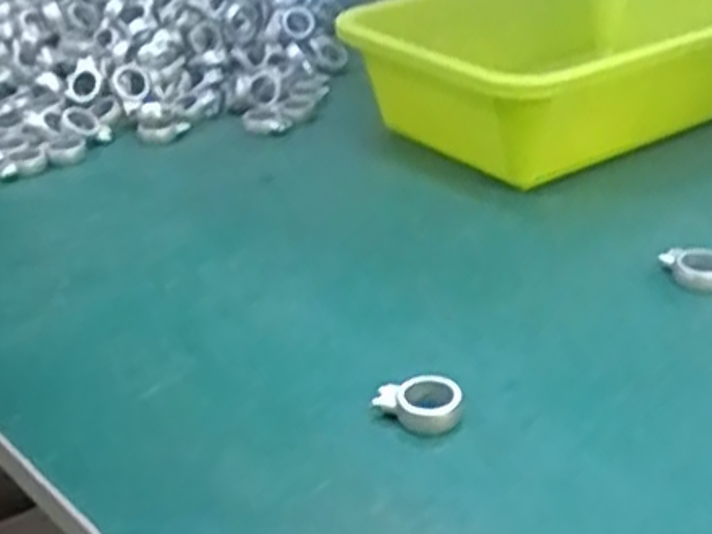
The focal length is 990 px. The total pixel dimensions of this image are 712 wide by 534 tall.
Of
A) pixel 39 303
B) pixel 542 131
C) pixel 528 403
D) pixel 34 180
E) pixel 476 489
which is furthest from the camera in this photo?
pixel 34 180

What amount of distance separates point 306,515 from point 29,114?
16.89 inches

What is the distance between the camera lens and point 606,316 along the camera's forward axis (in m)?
0.451

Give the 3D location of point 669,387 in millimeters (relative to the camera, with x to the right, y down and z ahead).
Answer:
(127, 49, 400)

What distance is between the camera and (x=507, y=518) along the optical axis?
343mm

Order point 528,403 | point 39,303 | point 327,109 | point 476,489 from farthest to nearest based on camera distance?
point 327,109 → point 39,303 → point 528,403 → point 476,489

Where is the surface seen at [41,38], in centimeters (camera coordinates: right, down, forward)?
(-23.0, -16.7, 73.0)

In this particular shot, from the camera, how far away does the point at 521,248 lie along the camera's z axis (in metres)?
0.509

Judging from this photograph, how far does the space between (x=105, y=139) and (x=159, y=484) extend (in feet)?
1.195

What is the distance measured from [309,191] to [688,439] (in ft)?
0.977

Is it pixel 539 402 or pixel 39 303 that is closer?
pixel 539 402

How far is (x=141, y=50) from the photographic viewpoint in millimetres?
719

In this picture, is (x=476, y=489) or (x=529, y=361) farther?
(x=529, y=361)

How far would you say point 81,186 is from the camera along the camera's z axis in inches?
23.71

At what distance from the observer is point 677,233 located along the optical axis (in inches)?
20.09

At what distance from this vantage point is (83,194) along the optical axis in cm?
58.6

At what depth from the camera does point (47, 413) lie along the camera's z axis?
402 millimetres

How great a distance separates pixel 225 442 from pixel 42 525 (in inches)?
21.32

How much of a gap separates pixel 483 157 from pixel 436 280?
3.94 inches

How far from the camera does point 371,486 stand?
14.13 inches

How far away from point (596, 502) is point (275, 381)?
143 millimetres

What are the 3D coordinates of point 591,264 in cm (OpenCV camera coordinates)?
(11.7, -0.1, 49.0)

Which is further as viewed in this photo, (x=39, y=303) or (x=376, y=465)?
(x=39, y=303)
